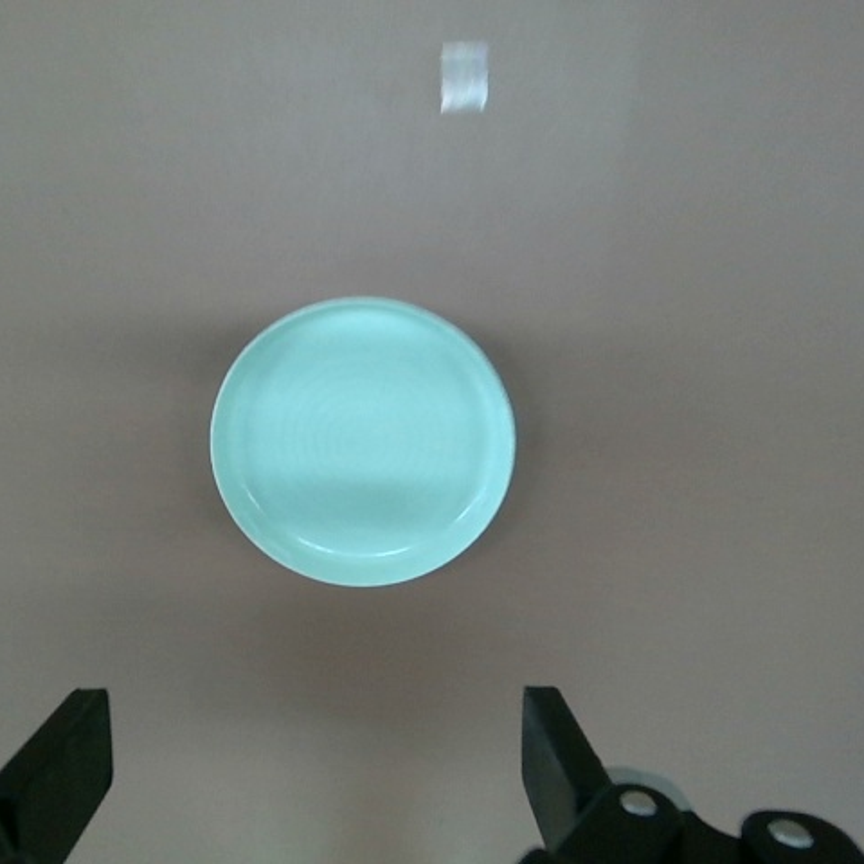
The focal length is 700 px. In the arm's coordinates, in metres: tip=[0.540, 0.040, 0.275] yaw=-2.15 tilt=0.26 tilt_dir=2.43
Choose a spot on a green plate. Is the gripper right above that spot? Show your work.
Green plate: pixel (362, 436)
Where the gripper would land: (359, 387)
Gap right in the image ≈ 0.002 m
Gap up in the image ≈ -0.032 m
Image right, in the arm's axes = (cos(yaw), sin(yaw)) = (cos(-2.15), sin(-2.15)) = (-0.547, -0.837)
Image up, in the arm's axes = (-sin(yaw), cos(yaw)) = (0.837, -0.547)
Move = gap right × image right + gap up × image up = 0.002 × (-0.547, -0.837) + (-0.032) × (0.837, -0.547) = (-0.028, 0.016) m
Target = tip + move = (0.540, 0.040) + (-0.028, 0.016) = (0.512, 0.056) m
Distance to move = √((-0.028)² + 0.016²) = 0.032 m
Lined up (within 0.02 m)? 0.032 ≥ 0.02, so no
